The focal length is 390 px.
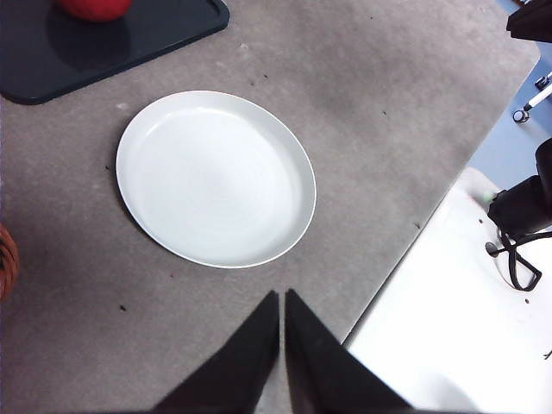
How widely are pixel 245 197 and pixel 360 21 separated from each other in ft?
1.234

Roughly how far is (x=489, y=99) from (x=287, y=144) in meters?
0.412

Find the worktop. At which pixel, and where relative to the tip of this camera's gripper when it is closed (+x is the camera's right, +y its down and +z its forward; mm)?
(387, 129), offset (135, -131, 386)

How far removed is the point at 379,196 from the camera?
45.2 centimetres

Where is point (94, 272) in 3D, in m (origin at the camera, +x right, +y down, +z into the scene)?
(-0.144, 0.050, 0.301)

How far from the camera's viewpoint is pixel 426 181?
1.620 ft

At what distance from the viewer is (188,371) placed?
0.297 meters

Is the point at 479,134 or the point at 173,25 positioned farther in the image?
the point at 479,134

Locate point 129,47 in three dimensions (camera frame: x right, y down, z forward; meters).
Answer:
(-0.155, -0.164, 0.401)

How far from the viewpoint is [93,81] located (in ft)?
1.220

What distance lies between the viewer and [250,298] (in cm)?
34.0

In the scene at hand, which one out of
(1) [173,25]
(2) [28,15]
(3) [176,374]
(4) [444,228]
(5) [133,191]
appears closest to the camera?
(3) [176,374]

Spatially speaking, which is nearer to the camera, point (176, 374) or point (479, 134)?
point (176, 374)

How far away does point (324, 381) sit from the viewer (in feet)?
0.242

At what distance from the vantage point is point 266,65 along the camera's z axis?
47.4 cm

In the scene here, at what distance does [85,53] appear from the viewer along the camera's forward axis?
37.8 cm

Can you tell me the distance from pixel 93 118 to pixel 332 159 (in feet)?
0.812

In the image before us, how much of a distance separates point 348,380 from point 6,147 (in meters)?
0.346
